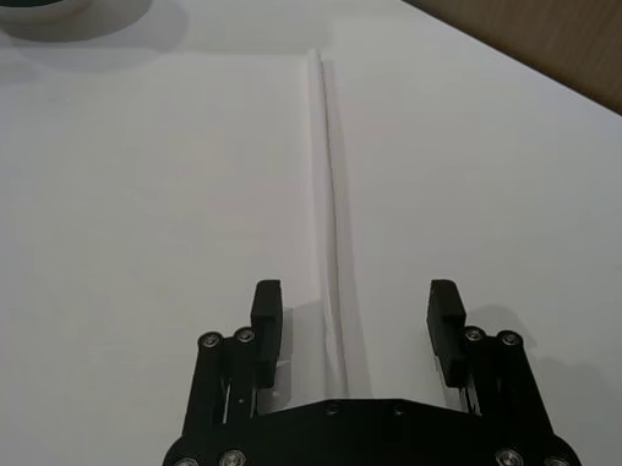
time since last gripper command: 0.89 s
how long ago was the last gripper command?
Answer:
The last gripper command was 0.89 s ago.
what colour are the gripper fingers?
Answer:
The gripper fingers are black.
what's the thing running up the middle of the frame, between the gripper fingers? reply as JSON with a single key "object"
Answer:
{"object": "long thin white strip or tube"}
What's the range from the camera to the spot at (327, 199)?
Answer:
The spot at (327, 199) sits 8.5 in from the camera.
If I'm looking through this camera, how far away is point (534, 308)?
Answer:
The camera is separated from point (534, 308) by 7.5 in.
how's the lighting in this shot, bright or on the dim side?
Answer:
a bit dim, soft shadows
